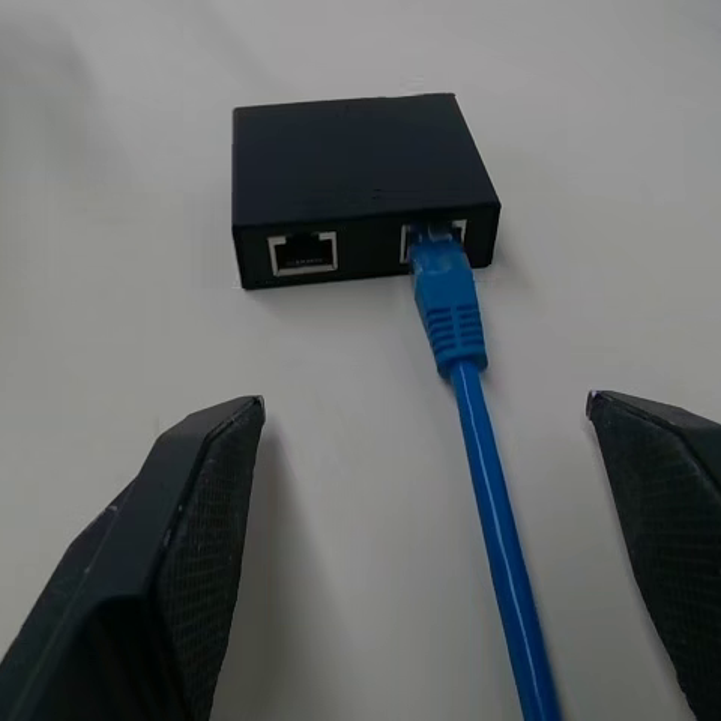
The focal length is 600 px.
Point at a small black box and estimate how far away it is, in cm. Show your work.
Location: (334, 176)
Edge pixels: (233, 199), (488, 179)
Span in the image = sqrt((488 - 233)^2 + (199 - 179)^2) = 256 px
Actual span: about 5.9 cm
Depth = focal length * actual span / span in the image = 600 * 5.9 / 256 = 13.8 cm
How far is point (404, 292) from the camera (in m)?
0.142
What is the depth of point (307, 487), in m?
0.110
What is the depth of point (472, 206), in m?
0.132
